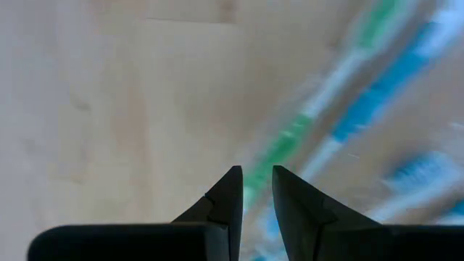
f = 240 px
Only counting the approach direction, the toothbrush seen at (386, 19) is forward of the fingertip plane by 15 mm.
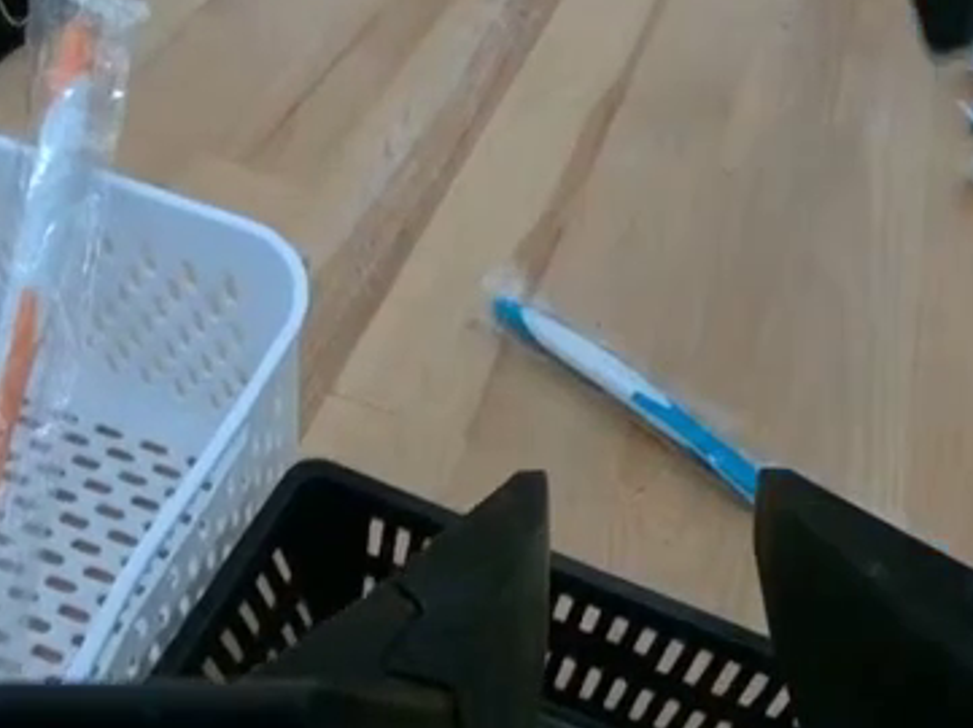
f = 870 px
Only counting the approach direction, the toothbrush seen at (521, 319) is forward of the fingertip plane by 189 mm.
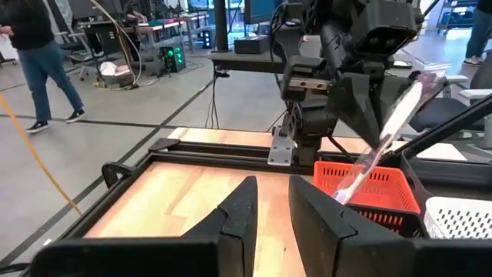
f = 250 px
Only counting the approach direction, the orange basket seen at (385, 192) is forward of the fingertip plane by 297 mm.
